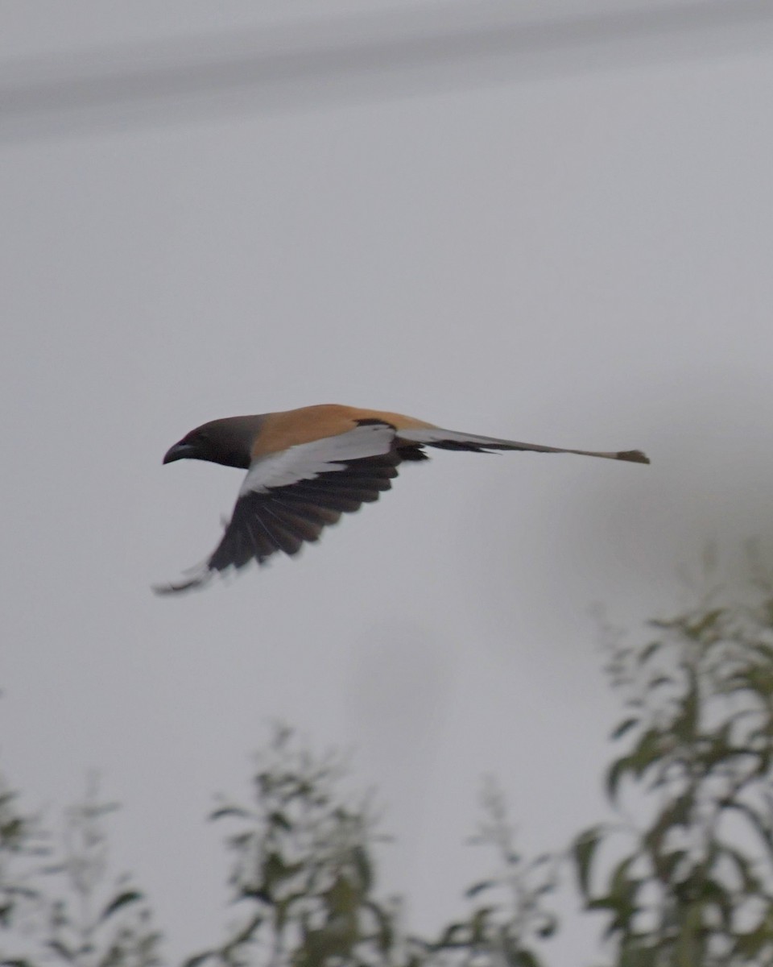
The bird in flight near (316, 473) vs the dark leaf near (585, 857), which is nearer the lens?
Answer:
the dark leaf
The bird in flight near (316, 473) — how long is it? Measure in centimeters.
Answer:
45.1 centimeters
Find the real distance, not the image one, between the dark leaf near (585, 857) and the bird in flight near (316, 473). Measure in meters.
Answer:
0.459 meters
